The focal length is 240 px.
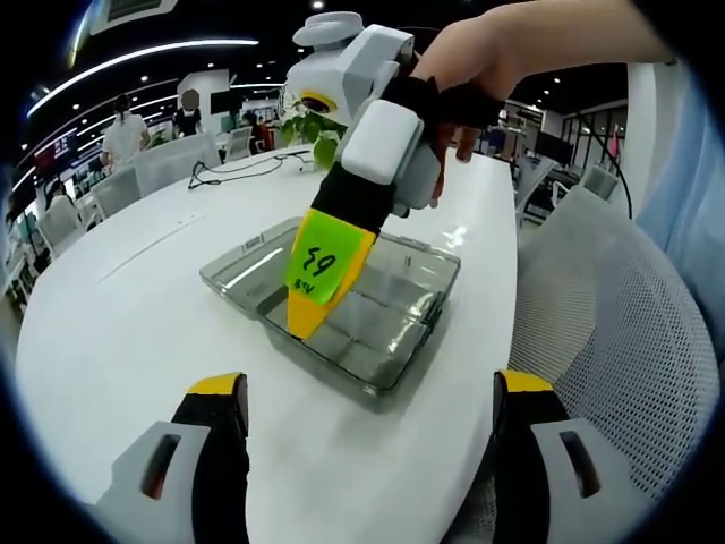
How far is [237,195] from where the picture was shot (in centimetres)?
50.5

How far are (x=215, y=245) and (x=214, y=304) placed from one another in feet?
0.46

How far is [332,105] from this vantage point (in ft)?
0.41

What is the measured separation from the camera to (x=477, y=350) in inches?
7.62

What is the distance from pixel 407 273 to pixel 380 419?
161 millimetres

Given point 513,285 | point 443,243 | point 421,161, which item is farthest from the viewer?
point 443,243

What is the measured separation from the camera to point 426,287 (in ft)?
0.84

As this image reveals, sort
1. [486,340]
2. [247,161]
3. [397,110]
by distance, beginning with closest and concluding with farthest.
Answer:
[397,110] < [486,340] < [247,161]

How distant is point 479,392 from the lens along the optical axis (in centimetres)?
15.9

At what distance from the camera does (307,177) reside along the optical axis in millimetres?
616

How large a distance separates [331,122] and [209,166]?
2.498ft

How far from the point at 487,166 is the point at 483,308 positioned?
45.48 inches

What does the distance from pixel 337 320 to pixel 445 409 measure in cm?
12.4

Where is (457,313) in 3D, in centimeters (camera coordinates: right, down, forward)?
(9.1, 4.4, 23.2)

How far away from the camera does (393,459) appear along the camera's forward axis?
4.72 inches

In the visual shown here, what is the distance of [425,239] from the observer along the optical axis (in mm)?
353

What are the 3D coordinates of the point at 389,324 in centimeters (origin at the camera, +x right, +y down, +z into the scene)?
(1.9, 5.0, 21.6)

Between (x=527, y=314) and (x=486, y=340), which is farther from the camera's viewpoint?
(x=527, y=314)

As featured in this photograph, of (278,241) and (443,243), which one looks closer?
(278,241)

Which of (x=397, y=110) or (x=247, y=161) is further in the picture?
(x=247, y=161)

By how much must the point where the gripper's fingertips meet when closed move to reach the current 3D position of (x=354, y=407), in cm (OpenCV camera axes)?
(-1.4, 3.9, 3.6)

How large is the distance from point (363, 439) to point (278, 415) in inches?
2.46

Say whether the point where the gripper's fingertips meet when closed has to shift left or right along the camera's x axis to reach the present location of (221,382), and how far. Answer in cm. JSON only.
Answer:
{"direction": "left", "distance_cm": 6.8}

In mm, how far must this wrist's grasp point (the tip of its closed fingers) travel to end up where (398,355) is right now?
77

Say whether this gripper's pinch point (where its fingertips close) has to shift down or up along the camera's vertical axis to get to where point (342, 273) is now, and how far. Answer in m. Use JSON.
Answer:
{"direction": "up", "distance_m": 0.057}

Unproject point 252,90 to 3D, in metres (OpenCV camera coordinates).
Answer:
(-2.478, -3.850, 3.549)

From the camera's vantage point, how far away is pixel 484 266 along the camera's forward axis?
303 millimetres
